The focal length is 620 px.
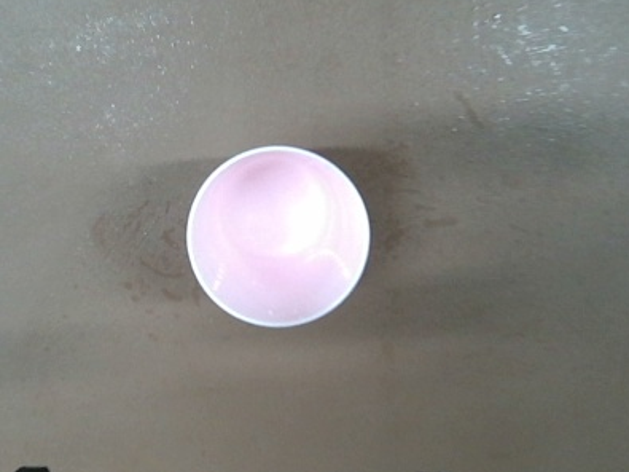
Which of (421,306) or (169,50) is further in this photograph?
(421,306)

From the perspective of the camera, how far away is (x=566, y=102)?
34.0cm

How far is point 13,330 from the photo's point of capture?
34.2 cm

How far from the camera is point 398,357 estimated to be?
36.5 centimetres

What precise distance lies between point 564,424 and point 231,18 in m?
0.31

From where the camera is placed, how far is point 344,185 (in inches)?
10.93

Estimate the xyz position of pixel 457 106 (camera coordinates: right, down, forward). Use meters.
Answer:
(0.075, -0.068, 0.335)

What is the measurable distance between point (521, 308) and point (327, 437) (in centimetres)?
13.8

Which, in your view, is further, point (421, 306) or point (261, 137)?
point (421, 306)

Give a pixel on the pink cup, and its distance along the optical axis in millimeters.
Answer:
(279, 236), 334 millimeters

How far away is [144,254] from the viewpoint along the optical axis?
0.34 metres

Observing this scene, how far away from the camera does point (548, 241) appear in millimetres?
356

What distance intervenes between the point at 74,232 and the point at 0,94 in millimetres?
80

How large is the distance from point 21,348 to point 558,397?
32.2 centimetres

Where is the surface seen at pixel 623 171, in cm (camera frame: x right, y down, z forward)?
(16.8, -3.5, 35.0)

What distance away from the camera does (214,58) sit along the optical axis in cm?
31.9

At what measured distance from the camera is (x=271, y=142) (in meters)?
0.33

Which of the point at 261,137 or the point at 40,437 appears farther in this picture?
the point at 40,437
